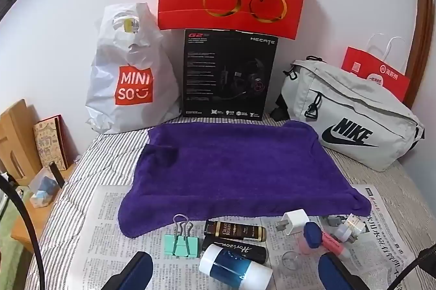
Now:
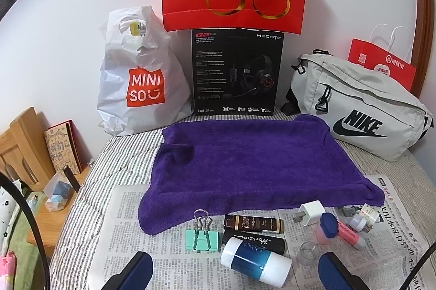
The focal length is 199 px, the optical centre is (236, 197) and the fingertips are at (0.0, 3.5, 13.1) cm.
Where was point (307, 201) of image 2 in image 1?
[291, 209]
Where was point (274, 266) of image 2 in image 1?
[254, 276]
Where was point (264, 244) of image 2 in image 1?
[244, 253]
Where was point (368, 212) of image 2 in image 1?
[353, 222]
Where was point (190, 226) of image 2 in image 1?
[170, 231]
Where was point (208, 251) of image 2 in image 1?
[187, 257]
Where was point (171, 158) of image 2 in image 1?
[155, 159]
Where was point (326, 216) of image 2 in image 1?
[310, 225]
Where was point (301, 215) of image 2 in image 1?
[284, 224]
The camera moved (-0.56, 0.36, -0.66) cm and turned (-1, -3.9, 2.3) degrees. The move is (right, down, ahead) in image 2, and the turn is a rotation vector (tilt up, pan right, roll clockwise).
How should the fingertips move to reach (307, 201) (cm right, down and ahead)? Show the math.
Match in image 1: (291, 209)
Lens distortion: small
Without the rotation = (291, 209) rotated by (1, 3.9, -2.3) degrees = (306, 203)
Disparity in y = 203 - 201 = 2 px, too small to triangulate
Depth ≈ 28.1 cm
Right of the camera ≈ 10.5 cm
Down from the camera ≈ 0.6 cm
From the fingertips = (right, down, depth) - fingertips = (10.5, 0.6, 28.1) - (0.0, 3.5, 13.1) = (10.5, -2.9, 15.0) cm
Between the fingers? no
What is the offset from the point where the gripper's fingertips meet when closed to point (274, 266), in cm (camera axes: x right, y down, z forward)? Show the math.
Match in image 1: (254, 276)
Lens distortion: small
Without the rotation = (254, 276) rotated by (1, 3.9, -2.3) degrees = (271, 272)
Disparity in y = 272 - 266 = 6 px, too small to triangulate
Depth ≈ 19.6 cm
Right of the camera ≈ 4.0 cm
Down from the camera ≈ 7.3 cm
From the fingertips = (right, down, depth) - fingertips = (4.0, 7.3, 19.6) - (0.0, 3.5, 13.1) = (4.0, 3.8, 6.5) cm
Between the fingers? no
